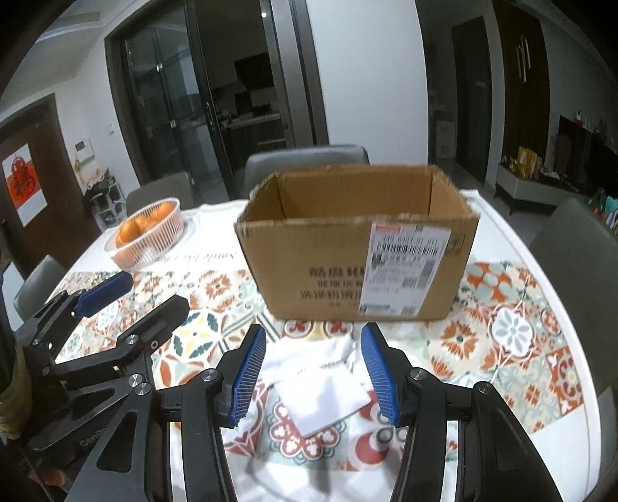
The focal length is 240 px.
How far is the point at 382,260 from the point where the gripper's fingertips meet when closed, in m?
0.12

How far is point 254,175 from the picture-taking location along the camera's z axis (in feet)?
2.11

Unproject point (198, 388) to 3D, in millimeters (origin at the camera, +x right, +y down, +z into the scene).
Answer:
(-41, 44, 70)

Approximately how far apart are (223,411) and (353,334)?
0.23m

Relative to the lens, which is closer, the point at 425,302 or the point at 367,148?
the point at 425,302

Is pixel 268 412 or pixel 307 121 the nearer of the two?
pixel 268 412

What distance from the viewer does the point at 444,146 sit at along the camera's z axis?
2689 millimetres

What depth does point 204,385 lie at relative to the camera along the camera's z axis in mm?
72

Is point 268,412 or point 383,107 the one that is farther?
point 383,107

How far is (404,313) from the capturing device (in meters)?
0.27

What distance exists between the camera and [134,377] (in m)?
0.07

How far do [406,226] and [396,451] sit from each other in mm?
212

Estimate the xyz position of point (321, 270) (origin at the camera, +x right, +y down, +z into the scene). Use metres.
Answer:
(0.008, 0.004, 0.236)

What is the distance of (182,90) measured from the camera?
3.666 feet

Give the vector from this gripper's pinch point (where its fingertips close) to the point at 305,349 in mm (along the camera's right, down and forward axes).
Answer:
(-9, 59, 130)

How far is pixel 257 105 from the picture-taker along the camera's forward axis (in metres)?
2.93

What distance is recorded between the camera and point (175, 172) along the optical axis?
5.057 ft

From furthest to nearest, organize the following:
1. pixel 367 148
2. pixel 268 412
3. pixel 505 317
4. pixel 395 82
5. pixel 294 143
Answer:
pixel 294 143
pixel 367 148
pixel 395 82
pixel 505 317
pixel 268 412

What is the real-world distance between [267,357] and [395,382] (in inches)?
8.55

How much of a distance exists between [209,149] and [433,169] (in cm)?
163.4

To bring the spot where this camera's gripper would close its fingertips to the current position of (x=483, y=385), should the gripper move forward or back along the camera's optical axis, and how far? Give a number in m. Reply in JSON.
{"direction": "back", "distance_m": 0.064}

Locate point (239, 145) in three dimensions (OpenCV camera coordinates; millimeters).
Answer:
(-1076, -1773, 3056)

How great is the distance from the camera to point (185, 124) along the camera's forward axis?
1.30 meters

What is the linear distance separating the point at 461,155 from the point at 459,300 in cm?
333.8

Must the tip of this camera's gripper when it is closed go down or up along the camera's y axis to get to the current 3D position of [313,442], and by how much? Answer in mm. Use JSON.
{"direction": "down", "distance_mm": 138}

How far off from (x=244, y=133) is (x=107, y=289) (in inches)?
137.88

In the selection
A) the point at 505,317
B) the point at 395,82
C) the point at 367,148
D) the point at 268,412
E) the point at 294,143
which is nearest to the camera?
the point at 268,412
